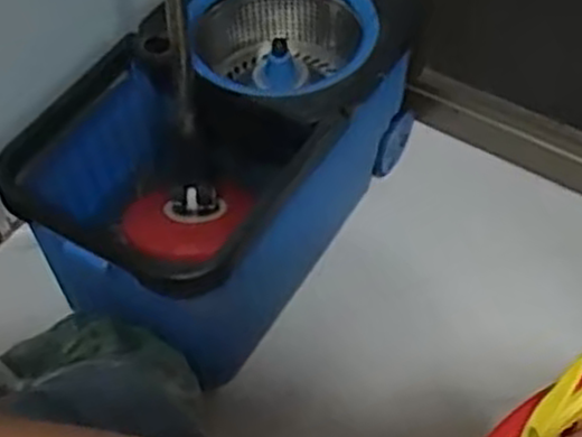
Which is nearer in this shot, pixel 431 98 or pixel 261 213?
pixel 261 213

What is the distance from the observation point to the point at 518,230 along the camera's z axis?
1000 mm

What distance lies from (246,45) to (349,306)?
32.7 centimetres

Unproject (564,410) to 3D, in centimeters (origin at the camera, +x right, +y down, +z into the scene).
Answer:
(13.5, 9.4, 42.0)

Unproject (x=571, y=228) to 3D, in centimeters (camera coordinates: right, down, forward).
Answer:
(32.4, 1.1, 98.8)

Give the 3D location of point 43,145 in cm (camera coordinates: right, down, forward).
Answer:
(-24.3, -7.2, 82.9)

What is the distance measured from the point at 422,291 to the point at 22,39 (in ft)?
1.980

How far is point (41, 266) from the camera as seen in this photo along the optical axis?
982mm

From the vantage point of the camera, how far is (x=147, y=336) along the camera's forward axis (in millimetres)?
778

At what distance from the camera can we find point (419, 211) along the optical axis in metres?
1.027

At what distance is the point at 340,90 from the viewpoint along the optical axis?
85.4cm

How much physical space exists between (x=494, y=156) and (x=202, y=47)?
374 millimetres

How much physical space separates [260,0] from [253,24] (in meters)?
0.032

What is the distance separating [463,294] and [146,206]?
0.382 meters

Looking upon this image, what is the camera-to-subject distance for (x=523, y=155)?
3.387 feet

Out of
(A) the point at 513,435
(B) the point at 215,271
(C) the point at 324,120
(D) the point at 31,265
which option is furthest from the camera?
(D) the point at 31,265

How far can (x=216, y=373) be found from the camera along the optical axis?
881 mm

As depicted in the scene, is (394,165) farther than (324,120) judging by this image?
Yes

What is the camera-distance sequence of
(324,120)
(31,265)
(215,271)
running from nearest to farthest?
(215,271)
(324,120)
(31,265)

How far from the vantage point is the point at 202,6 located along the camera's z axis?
0.926m

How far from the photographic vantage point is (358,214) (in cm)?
103.0

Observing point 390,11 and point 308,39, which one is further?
point 308,39

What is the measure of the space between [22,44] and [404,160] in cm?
51.8
